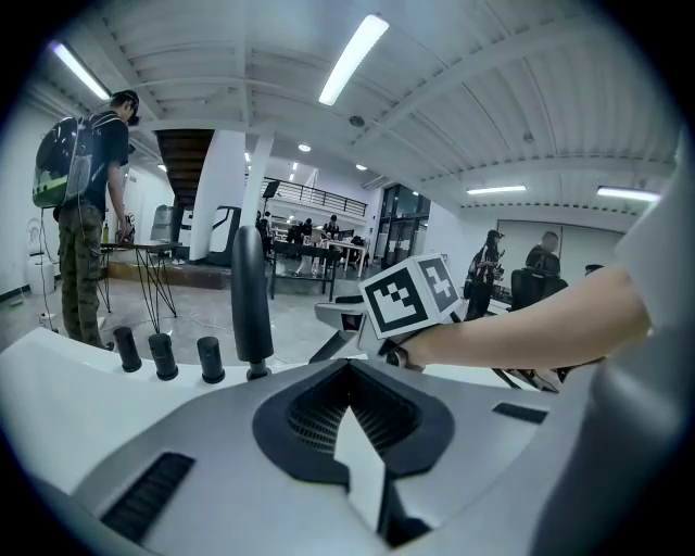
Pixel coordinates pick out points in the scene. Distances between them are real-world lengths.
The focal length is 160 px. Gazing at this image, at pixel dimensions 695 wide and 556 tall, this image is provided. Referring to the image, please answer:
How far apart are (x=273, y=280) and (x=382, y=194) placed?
5364mm

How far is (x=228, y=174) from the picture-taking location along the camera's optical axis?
2.648m

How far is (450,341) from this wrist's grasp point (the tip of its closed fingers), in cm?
11.3

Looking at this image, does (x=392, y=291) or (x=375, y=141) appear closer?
(x=392, y=291)

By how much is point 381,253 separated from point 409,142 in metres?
4.255

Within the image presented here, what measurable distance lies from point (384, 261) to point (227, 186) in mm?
5280

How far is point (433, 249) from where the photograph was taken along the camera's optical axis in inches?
195.54

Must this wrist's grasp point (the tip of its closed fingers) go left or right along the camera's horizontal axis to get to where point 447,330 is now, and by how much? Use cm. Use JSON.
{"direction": "right", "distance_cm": 10.3}

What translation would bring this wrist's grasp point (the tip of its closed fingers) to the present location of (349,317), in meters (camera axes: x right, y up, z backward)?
(-0.005, 0.000, -0.108)

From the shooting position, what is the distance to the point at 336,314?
22.6 centimetres

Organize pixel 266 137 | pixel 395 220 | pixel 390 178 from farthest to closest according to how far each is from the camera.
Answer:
pixel 395 220
pixel 390 178
pixel 266 137

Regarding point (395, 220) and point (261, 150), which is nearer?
point (261, 150)

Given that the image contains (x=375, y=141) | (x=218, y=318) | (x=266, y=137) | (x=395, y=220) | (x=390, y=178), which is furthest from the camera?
(x=395, y=220)

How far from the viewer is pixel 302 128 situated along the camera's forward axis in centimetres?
215.4

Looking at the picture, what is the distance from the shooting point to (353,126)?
6.731ft

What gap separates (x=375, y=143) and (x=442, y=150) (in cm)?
116.5

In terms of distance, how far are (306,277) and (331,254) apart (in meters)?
0.526

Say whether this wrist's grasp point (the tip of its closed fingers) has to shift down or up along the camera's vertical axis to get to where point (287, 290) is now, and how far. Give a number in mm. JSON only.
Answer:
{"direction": "down", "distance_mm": 163}

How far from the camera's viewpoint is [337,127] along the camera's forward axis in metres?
2.111

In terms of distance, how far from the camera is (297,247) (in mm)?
2283

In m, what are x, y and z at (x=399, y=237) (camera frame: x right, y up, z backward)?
(1.896, 1.499, -5.730)

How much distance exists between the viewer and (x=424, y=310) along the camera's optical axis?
0.141 metres

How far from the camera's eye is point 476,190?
97.39 inches

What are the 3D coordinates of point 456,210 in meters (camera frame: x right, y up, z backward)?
(3.195, 1.994, -4.070)

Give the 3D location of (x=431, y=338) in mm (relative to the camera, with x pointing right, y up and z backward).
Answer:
(94, -67, -165)

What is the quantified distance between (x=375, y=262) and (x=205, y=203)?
17.677 ft

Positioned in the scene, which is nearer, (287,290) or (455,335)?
(455,335)
